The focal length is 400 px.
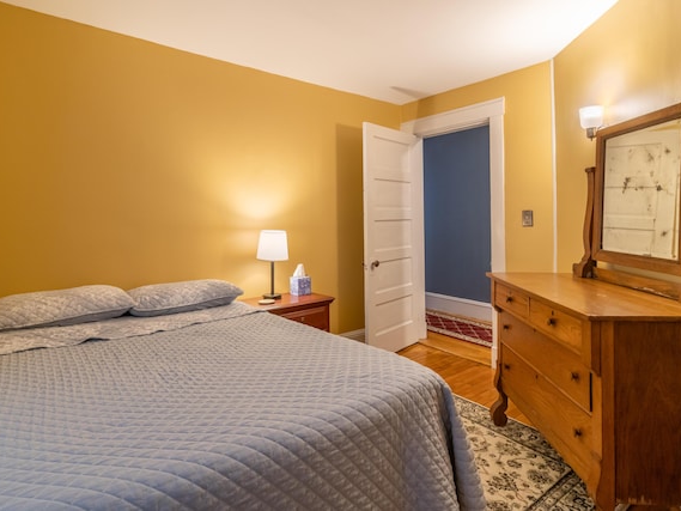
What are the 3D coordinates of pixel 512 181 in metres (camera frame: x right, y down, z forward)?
(1.38, -0.59, 3.24)

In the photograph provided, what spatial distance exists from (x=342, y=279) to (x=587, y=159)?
83.7 inches

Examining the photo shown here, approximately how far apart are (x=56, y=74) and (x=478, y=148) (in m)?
4.20

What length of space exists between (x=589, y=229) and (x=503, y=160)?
1158 mm

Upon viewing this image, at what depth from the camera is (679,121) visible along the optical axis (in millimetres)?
1692

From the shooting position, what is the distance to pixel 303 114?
3.43 meters

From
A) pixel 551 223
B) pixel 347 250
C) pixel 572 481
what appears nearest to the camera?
pixel 572 481

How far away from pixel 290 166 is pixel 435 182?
108 inches

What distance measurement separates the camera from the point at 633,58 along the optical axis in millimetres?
2058

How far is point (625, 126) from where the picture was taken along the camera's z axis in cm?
203

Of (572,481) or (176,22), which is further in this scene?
(176,22)

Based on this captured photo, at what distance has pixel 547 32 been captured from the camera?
2555 millimetres

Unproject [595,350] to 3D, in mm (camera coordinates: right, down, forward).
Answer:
(900, 334, 1427)

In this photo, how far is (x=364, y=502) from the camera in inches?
42.7

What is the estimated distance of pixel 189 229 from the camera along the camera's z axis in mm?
2845

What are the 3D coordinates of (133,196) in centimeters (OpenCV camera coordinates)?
(-134, -38, 261)

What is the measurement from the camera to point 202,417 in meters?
1.07

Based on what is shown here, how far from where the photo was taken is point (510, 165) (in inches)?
128

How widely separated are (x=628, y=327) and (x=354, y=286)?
8.56 ft

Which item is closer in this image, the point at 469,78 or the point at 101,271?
the point at 101,271

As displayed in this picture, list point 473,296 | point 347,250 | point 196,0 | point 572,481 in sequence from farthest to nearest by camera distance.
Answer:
point 473,296 > point 347,250 > point 196,0 > point 572,481

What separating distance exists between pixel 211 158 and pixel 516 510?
2.73 meters

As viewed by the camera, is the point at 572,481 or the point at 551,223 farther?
the point at 551,223
